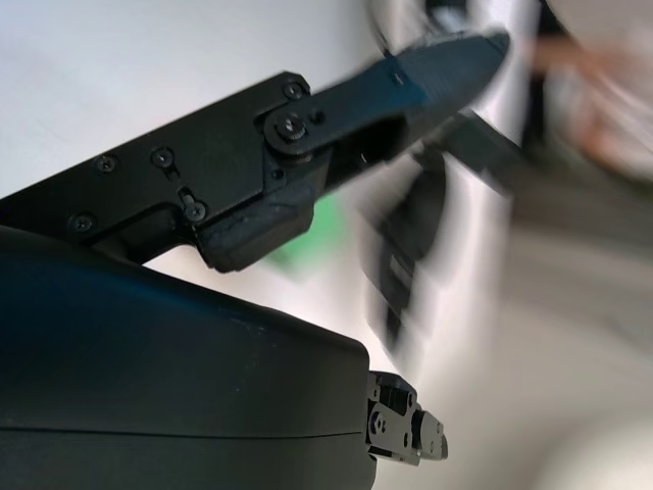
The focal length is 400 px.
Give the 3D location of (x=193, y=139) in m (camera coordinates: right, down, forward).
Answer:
(-0.027, -0.021, 0.077)

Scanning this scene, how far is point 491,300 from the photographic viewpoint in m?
1.016

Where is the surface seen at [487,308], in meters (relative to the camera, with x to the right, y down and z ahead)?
(0.380, 0.157, 1.001)

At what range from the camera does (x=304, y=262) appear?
46.8 centimetres

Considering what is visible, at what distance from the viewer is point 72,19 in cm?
24.3

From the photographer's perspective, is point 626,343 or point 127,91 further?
point 626,343

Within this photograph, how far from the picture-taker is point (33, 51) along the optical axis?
235 millimetres

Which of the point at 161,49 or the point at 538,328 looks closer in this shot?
the point at 161,49

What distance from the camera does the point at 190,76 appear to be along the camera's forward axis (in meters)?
0.307

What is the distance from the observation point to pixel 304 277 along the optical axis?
47.7cm

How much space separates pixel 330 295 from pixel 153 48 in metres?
0.339

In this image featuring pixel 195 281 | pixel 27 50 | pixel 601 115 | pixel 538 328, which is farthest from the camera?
pixel 538 328

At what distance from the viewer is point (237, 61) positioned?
13.02 inches

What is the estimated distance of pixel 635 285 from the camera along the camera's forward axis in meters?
0.947

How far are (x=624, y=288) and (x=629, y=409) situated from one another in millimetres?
315

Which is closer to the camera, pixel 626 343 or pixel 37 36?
pixel 37 36

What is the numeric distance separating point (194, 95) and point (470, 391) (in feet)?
2.635

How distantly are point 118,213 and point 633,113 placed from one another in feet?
2.773

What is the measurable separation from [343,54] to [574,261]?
90.5cm

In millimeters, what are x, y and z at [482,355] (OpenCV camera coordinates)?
(336, 250, 912)

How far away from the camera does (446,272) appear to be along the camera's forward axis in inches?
30.07

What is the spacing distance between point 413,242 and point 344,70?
0.194 meters

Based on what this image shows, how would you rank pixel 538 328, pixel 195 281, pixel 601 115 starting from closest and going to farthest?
pixel 195 281, pixel 601 115, pixel 538 328
